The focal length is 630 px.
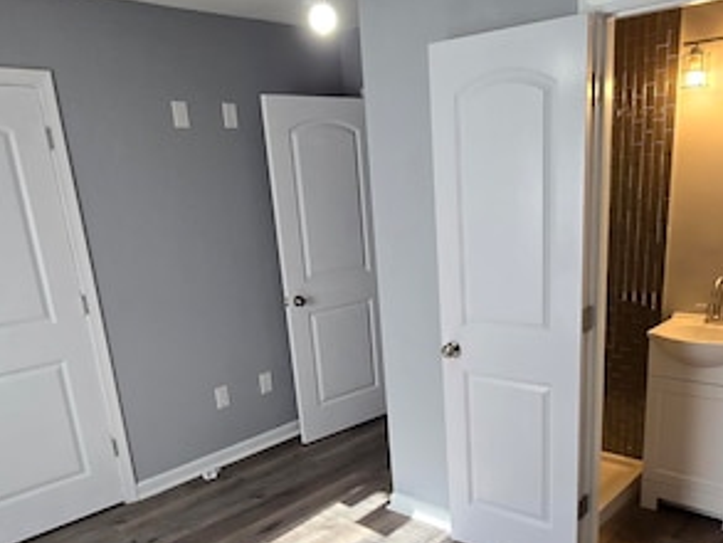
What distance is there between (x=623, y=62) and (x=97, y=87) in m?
2.39

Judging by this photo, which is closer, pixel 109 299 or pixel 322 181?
pixel 109 299

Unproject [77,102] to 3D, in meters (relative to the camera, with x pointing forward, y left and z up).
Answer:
(3.15, 1.25, 0.71)

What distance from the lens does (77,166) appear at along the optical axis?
3141 mm

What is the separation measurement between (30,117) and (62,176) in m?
0.26

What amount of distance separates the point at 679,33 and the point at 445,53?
1.24 metres

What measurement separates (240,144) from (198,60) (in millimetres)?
441

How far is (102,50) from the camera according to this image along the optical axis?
3.23 meters

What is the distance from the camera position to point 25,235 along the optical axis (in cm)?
298

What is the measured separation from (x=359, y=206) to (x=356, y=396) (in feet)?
3.91

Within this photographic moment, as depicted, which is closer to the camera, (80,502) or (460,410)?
(460,410)

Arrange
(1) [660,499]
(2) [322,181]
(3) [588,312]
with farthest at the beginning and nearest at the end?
(2) [322,181] → (1) [660,499] → (3) [588,312]

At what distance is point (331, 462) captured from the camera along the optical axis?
3538 millimetres

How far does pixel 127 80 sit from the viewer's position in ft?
10.9

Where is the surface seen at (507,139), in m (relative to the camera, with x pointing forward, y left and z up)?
(2.17, -0.49, 0.41)

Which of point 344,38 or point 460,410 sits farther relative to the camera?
point 344,38

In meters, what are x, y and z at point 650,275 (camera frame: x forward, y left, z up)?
(2.97, -1.39, -0.03)

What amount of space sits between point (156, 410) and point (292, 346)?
814 millimetres

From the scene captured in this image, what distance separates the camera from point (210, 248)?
3.60 metres

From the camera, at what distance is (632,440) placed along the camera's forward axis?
300cm

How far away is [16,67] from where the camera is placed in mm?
2977

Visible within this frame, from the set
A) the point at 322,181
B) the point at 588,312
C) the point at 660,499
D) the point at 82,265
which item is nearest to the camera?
the point at 588,312

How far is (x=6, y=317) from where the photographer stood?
2.92m
